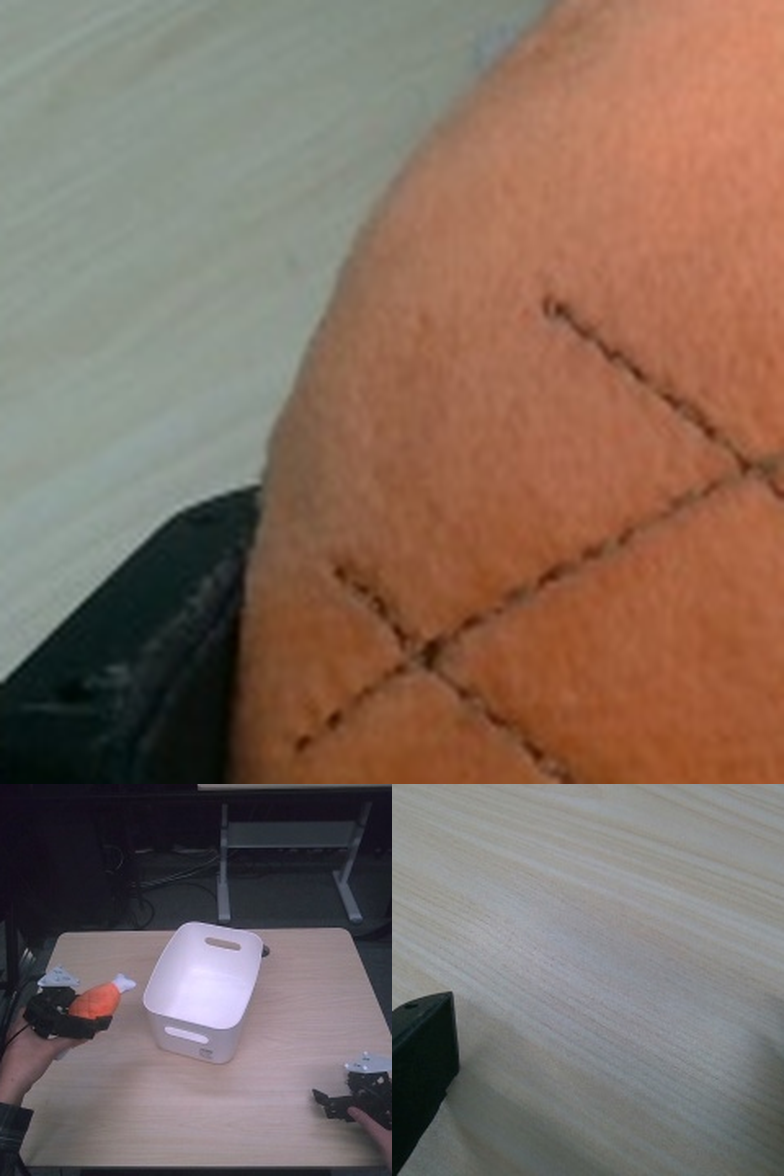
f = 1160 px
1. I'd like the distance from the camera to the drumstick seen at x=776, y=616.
5.9cm.
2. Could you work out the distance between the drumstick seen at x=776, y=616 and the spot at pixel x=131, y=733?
3.6cm.
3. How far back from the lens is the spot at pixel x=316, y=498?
7.3cm.
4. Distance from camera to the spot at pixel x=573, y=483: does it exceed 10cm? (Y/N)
N.
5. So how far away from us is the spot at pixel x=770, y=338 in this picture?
6.3cm.
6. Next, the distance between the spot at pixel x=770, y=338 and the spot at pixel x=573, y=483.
1.4cm.
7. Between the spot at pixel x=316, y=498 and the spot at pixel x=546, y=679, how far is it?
1.9cm.
